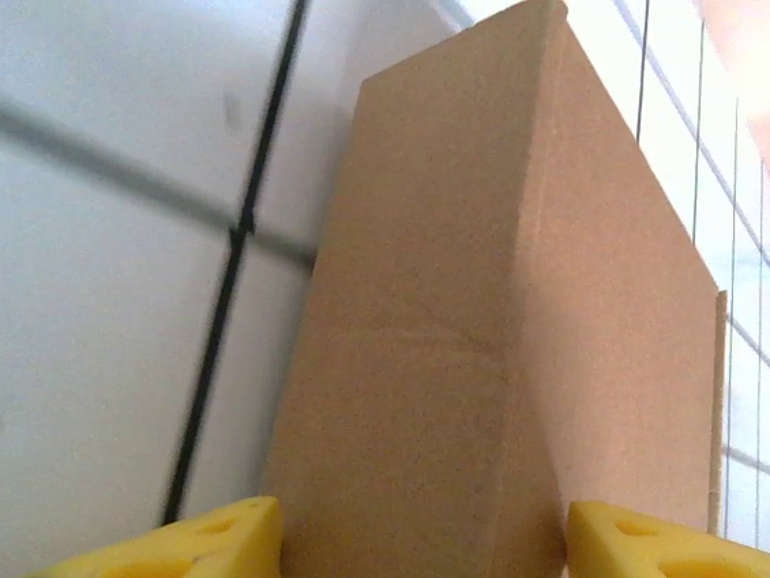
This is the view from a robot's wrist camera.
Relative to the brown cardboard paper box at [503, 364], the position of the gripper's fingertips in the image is lower.
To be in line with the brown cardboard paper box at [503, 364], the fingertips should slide 1 cm to the right.
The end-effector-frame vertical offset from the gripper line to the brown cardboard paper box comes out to 3 cm up.
